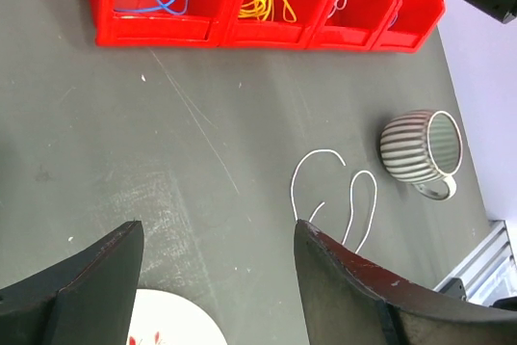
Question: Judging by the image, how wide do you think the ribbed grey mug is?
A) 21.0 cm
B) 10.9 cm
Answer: B

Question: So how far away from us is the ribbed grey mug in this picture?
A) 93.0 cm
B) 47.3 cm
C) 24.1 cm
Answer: B

